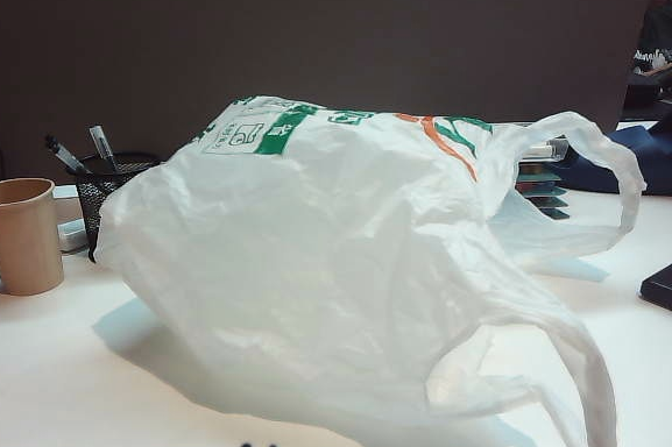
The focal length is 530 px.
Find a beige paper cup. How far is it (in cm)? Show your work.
Pixel: (19, 235)
Edge pixels: (7, 179), (20, 295)
Size in pixels = √((20 − 7)² + (295 − 179)²) = 117 px
Actual size ≈ 11.3 cm
Depth = focal length × actual size / size in pixels = 530 × 11.3 / 117 = 51.2 cm
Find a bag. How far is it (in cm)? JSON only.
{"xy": [369, 254], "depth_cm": 30.0}
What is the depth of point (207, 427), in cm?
33.7
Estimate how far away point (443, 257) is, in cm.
26.4
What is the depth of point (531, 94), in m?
0.801
